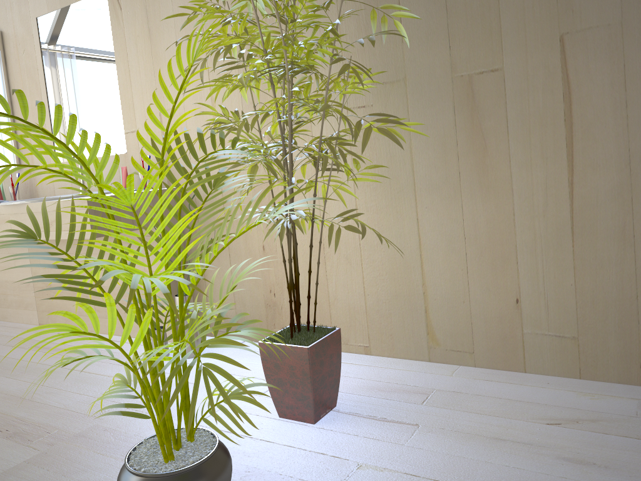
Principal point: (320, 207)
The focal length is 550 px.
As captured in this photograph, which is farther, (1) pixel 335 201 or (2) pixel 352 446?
(1) pixel 335 201

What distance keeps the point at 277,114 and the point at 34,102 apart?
234cm

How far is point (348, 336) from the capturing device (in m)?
2.39

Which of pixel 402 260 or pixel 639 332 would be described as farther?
pixel 402 260

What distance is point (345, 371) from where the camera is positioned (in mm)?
2187

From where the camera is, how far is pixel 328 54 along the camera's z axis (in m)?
1.65

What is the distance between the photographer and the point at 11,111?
352 cm

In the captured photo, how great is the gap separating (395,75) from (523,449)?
1.35 m

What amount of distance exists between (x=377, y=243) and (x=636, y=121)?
101 centimetres

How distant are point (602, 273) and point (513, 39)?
0.84m

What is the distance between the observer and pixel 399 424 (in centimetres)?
171

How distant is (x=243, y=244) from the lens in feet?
8.68

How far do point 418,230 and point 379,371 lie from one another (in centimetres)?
57

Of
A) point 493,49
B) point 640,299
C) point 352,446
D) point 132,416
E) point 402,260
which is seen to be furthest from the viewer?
point 402,260

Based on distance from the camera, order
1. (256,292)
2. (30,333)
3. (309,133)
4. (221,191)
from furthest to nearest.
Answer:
(30,333)
(256,292)
(309,133)
(221,191)

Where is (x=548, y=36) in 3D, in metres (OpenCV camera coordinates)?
(0.75, -0.57, 1.83)

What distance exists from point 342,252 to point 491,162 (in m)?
0.73

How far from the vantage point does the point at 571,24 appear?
70.6 inches

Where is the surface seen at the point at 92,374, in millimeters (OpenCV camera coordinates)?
(-1002, 737, 2439)

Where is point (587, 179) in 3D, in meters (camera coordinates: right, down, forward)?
(0.88, -0.09, 1.82)

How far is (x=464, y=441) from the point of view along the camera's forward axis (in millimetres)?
1575

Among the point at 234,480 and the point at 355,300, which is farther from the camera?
the point at 355,300

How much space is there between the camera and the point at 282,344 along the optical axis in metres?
1.76
